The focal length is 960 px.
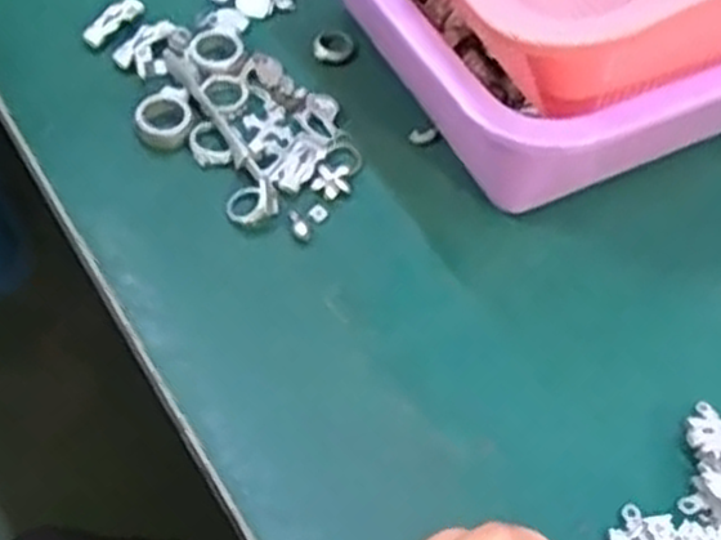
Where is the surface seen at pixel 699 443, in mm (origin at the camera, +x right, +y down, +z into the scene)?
(131, 67, 366)

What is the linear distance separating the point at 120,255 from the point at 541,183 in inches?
7.15

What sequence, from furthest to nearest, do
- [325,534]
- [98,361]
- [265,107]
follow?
[98,361]
[265,107]
[325,534]

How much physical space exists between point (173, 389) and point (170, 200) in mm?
100

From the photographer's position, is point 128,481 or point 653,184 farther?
point 128,481

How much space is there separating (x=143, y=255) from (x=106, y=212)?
3.2 cm

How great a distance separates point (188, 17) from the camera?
50.6 cm

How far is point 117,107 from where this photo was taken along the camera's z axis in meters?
0.468

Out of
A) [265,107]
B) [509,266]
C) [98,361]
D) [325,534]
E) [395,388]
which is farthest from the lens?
[98,361]

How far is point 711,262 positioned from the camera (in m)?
0.431

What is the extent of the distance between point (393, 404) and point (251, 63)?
19.4 centimetres

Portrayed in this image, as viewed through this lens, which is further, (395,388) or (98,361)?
(98,361)

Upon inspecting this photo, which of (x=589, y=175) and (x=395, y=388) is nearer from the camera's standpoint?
(x=395, y=388)

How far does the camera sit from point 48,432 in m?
1.257

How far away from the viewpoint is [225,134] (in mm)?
457

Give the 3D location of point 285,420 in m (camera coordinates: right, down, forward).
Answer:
(-0.029, 0.059, 0.369)

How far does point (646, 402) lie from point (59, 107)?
298mm

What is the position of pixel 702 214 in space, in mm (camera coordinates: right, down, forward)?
(155, -24, 447)

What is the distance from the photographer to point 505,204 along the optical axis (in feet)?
1.405

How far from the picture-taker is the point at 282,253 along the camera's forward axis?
0.422 meters

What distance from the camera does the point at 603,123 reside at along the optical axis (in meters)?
0.364

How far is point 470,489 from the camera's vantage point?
36.1 centimetres

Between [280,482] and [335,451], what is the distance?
25 mm
